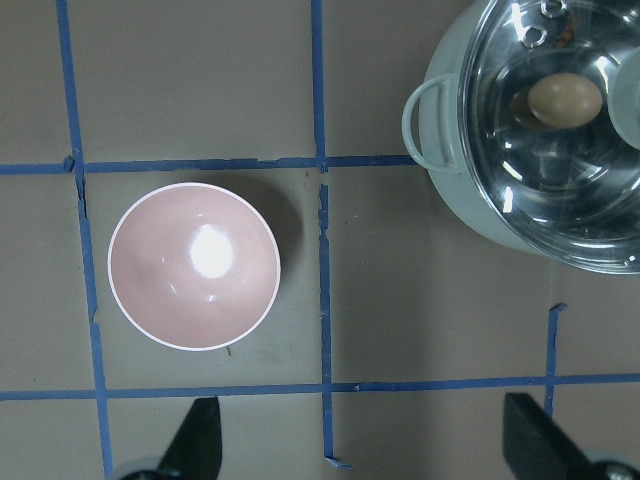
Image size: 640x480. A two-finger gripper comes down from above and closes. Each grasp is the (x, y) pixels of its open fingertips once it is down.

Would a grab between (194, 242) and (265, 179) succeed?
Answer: Yes

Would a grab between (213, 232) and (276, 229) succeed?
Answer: No

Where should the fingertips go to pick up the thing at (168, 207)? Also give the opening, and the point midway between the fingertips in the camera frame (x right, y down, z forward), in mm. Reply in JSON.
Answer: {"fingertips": [[139, 191], [190, 250]], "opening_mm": 70, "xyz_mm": [-147, -17, 427]}

